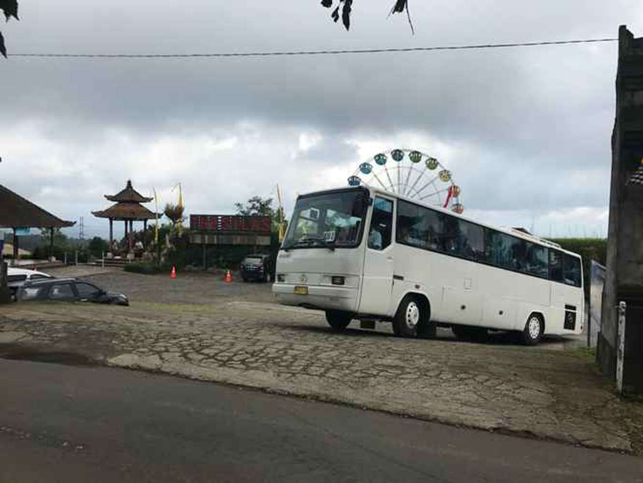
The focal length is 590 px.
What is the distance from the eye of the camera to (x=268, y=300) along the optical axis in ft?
91.9

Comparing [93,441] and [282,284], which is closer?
[93,441]

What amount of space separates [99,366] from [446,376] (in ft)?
15.0

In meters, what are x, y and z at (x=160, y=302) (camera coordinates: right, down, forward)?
(-6.87, 2.61, 25.02)

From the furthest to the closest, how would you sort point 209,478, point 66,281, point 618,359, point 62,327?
point 66,281
point 62,327
point 618,359
point 209,478

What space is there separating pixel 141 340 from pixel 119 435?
4294 mm

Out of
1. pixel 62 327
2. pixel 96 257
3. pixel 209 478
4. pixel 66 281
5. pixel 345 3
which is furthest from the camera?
pixel 96 257

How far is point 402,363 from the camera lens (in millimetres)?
8007

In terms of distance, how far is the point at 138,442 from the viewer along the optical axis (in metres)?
4.89

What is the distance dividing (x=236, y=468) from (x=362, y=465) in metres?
0.98

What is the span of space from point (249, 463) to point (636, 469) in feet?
10.4

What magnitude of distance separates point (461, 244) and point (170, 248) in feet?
110

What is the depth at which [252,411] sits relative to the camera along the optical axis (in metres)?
5.92

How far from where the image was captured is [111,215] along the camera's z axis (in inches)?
1822

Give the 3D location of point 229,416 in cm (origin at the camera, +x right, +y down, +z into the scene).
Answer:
(-89, 170, 569)

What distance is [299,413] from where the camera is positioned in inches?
233

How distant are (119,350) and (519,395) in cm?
554

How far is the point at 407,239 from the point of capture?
1177 centimetres

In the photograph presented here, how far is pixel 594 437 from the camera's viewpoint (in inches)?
217

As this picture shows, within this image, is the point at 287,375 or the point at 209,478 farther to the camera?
the point at 287,375

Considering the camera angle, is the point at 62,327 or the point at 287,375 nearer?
the point at 287,375

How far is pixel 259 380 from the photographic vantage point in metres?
7.09

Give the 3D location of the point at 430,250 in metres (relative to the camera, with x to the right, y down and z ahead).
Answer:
(2.28, 0.18, 12.29)
